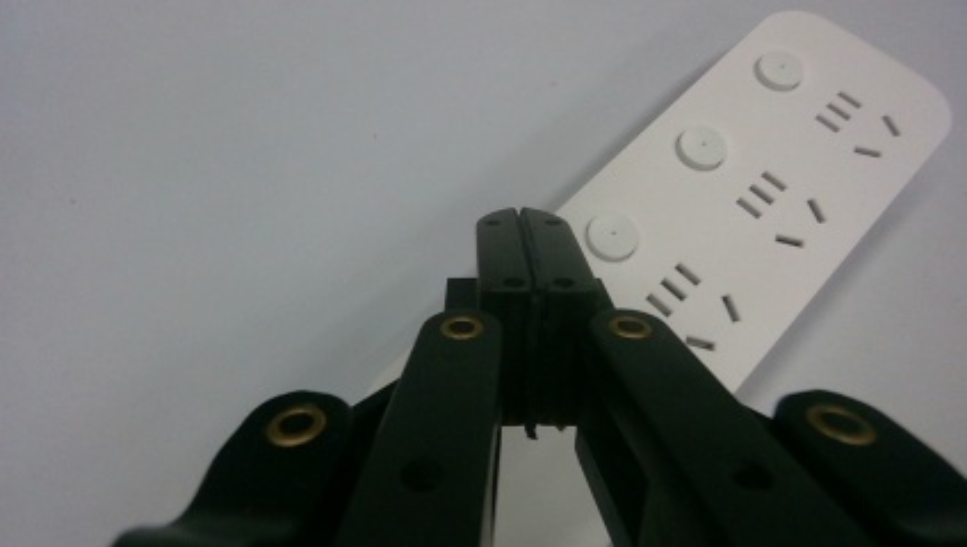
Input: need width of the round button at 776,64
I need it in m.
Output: 0.015 m
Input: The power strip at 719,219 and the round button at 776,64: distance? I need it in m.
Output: 0.062 m
